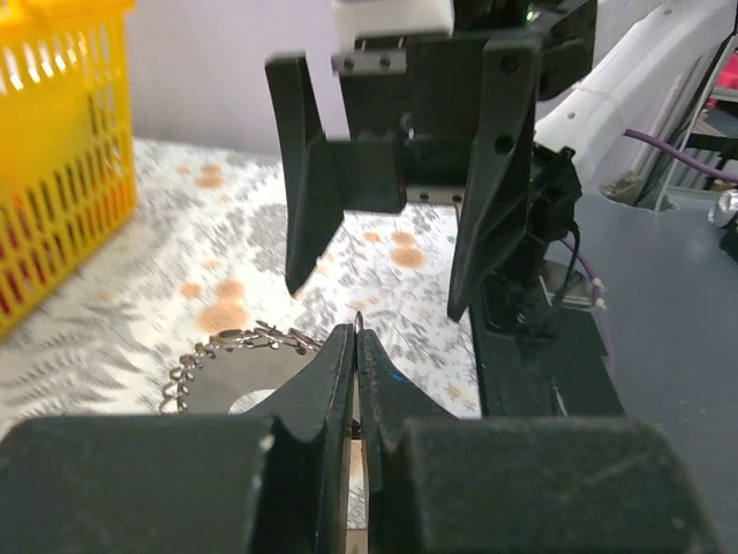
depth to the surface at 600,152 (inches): 16.4
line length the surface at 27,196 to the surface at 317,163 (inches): 10.6
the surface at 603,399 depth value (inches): 15.2
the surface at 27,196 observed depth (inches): 14.1
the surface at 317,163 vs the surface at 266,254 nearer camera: surface at 317,163
